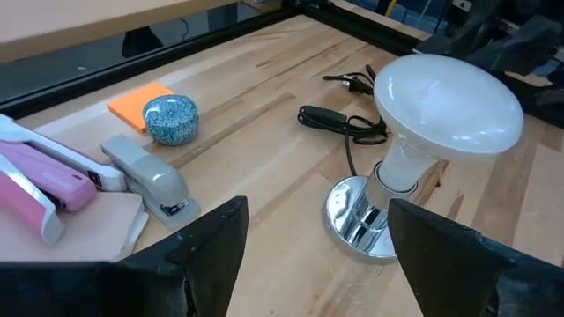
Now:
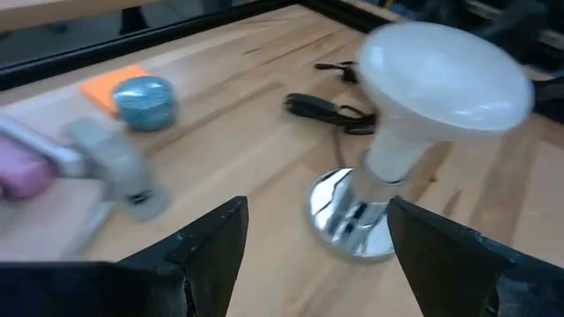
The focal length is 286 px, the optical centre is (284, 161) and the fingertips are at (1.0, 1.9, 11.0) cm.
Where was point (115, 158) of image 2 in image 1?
[153, 175]
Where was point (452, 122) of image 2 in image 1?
[455, 147]
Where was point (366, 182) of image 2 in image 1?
[378, 191]
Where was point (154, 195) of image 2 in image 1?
[186, 205]
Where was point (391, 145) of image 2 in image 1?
[400, 159]
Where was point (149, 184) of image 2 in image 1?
[183, 197]
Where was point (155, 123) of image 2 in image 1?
[181, 139]
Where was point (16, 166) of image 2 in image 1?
[65, 185]
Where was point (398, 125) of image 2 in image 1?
[406, 143]
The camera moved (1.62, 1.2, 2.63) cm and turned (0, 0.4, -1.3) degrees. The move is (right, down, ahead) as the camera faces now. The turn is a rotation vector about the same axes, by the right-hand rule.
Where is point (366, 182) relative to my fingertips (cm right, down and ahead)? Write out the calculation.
In image 1: (378, 191)
Lens distortion: small
Without the rotation = (378, 191) rotated by (0, -0.4, 1.3) degrees = (375, 193)
Disparity in y = 193 − 182 = 11 px
Pixels from centre = 193 − 161 = 32 px
Depth = (focal length × move down − pixels from centre × move ahead) / disparity = (286 × 1.2 − 32 × 2.63) / 11 = (343.2 − 84.16) / 11 = 259.04 / 11 = 23.5 cm
Right of the camera = (x − centre x) × depth / focal length = (366 − 284) × 23.5 / 286 = 6.7 cm
Down from the camera = (y − centre y) × depth / focal length = (182 − 161) × 23.5 / 286 = 1.7 cm
From the fingertips = (right, down, depth) − fingertips = (6.7, 1.7, 23.5) − (1.0, 1.9, 11.0) = (5.7, -0.2, 12.5) cm
Would the fingertips close on that exact spot? no
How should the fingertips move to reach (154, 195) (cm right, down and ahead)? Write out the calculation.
In image 1: (186, 205)
Lens distortion: small
Without the rotation = (186, 205) rotated by (0, -0.4, 1.3) degrees = (183, 203)
Disparity in x = 183 − 154 = 29 px
Pixels from centre = 183 − 284 = -101 px
Depth = (focal length × move right − pixels from centre × move ahead) / disparity = (286 × 1.62 − (-101) × 2.63) / 29 = (463.32 − (-265.63)) / 29 = 728.95 / 29 = 25.1 cm
Right of the camera = (x − centre x) × depth / focal length = (154 − 284) × 25.1 / 286 = -11.4 cm
Down from the camera = (y − centre y) × depth / focal length = (195 − 161) × 25.1 / 286 = 3.0 cm
From the fingertips = (right, down, depth) − fingertips = (-11.4, 3.0, 25.1) − (1.0, 1.9, 11.0) = (-12.4, 1.1, 14.1) cm
Would the fingertips close on that exact spot? no
